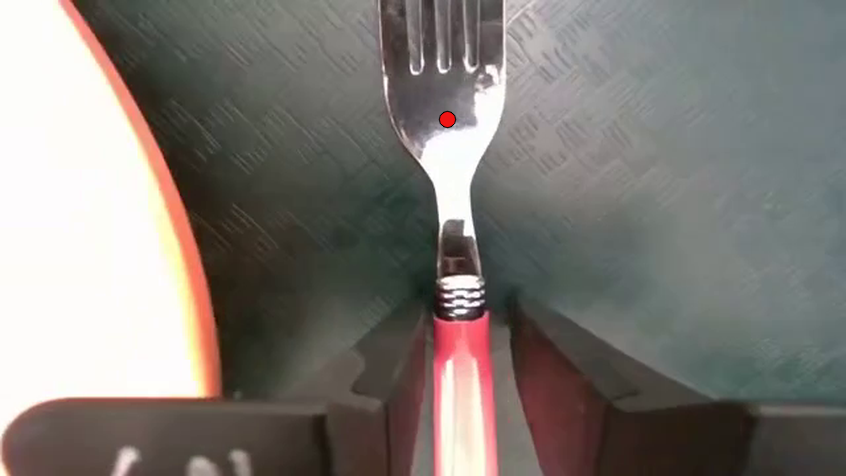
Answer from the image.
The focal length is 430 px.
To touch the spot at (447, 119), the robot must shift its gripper 0.006 m left, 0.048 m up and 0.001 m back.
